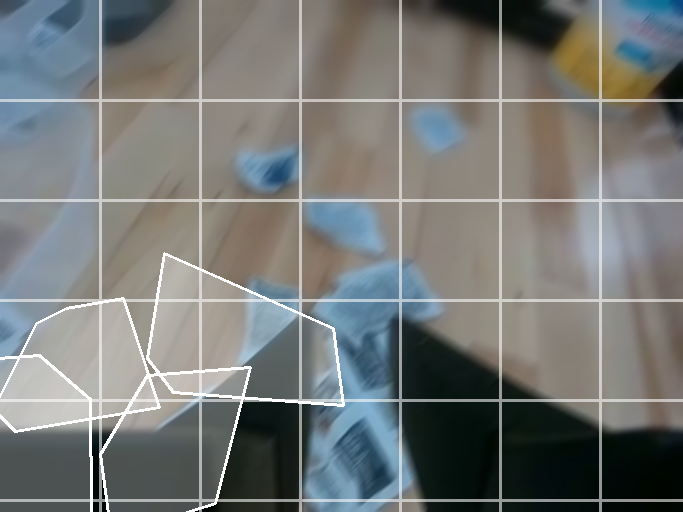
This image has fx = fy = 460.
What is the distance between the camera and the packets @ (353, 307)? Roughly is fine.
Looking through the camera, the packets @ (353, 307) is about 264 mm away.
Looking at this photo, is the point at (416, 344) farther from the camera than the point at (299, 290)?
Nope
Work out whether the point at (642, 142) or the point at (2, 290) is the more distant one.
Of the point at (642, 142) and the point at (2, 290), the camera is farther from the point at (642, 142).
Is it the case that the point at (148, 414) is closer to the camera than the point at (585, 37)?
Yep
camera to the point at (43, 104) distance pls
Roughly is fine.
The distance from the camera to the point at (43, 104) is 209 mm.
